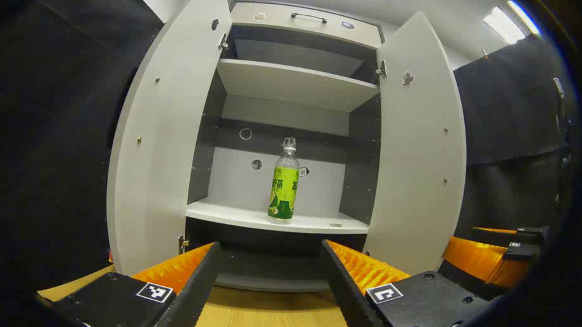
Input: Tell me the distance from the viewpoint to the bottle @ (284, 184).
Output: ~44.9 centimetres
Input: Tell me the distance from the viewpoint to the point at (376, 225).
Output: ~43.6 centimetres
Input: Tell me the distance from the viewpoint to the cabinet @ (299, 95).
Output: ~63.9 centimetres
